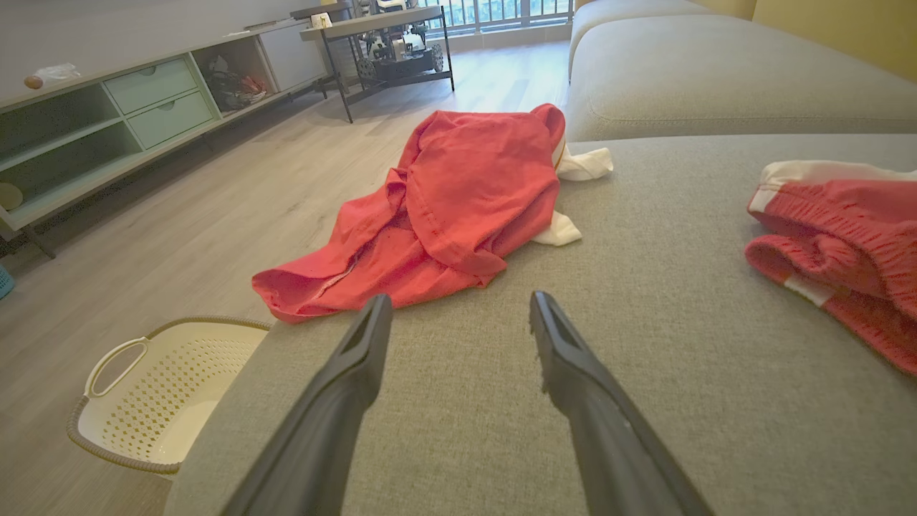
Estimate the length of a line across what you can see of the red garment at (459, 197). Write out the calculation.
Physical size ≈ 24.9 cm
Edge pixels: (337, 310), (557, 109)
Size in the image = √((557 − 337)² + (310 − 109)²) = 298 px
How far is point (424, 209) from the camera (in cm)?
26.2
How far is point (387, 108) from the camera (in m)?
1.986
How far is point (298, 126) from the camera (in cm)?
200.1
